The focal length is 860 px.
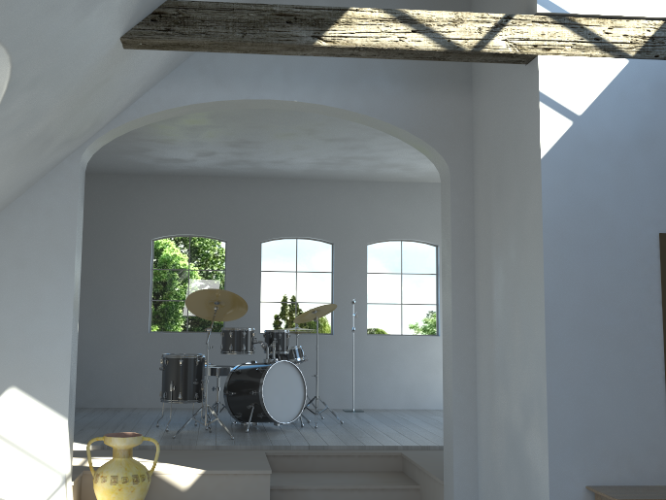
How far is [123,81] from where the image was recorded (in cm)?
529

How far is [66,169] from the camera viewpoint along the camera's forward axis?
5.76 metres

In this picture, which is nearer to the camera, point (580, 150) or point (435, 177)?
point (580, 150)

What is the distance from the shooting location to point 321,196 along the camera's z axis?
1122cm

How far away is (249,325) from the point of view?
10954mm

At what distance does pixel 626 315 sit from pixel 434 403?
654 cm

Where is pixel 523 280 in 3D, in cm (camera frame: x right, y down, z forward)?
(111, 17, 512)

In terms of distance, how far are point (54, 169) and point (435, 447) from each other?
4.12 metres

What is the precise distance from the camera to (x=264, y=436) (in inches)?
321

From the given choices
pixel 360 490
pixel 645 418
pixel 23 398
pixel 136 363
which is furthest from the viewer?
pixel 136 363

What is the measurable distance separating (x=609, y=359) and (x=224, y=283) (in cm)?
688

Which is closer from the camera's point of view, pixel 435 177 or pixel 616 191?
pixel 616 191

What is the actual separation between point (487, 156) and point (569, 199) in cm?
105

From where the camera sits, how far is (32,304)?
565cm

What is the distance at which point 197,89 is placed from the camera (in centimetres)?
592

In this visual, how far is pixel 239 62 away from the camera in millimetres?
5978

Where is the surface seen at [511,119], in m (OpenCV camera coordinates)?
(1.10, -0.81, 5.36)

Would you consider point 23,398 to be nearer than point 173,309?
Yes

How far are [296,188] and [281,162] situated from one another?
1142 mm

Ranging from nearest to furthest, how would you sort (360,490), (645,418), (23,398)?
(645,418), (23,398), (360,490)

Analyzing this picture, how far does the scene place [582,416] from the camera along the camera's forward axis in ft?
15.6

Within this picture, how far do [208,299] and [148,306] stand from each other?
2.63 metres

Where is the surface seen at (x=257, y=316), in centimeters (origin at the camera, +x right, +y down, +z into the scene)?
(-96, 84, 1097)
